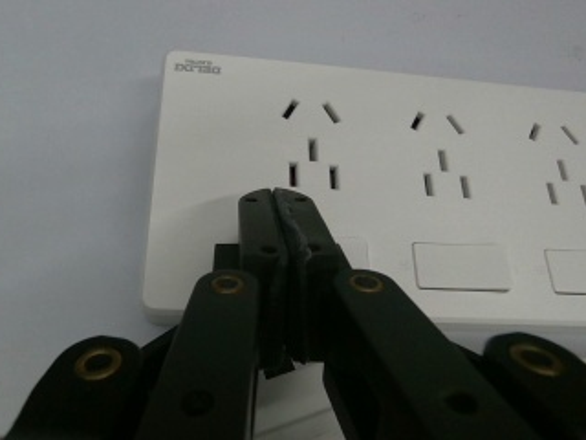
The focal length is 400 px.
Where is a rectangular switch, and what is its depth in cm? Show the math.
Pixel: (460, 266)
Opposite edges: (461, 290), (462, 245)
Apparent size = √((462 - 461)² + (290 - 245)²) = 45 px
Actual size ≈ 1.4 cm
Depth = focal length · actual size / apparent size = 400 · 1.4 / 45 = 12.4 cm
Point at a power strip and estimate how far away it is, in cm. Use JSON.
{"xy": [409, 193], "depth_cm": 12.4}
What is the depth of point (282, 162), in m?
0.12
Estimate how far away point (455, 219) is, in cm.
12.3
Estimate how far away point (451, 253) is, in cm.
11.9
